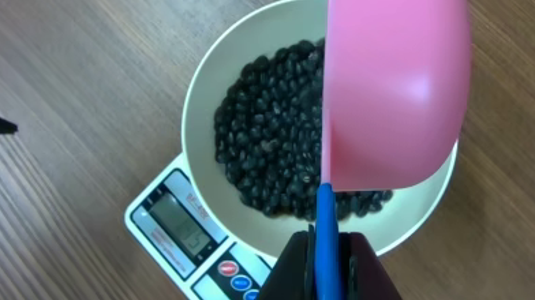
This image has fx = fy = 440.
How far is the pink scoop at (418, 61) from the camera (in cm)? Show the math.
Physical size ~ 3.8 cm
Endpoints: (324, 56), (470, 64)
Size in pixels = sqrt((470 - 324)**2 + (64 - 56)**2) = 146 px
Distance from the camera = focal length * physical size / size in pixels = 440 * 3.8 / 146 = 11.5 cm
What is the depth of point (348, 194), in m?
0.309
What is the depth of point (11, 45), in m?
0.393
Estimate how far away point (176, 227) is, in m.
0.340
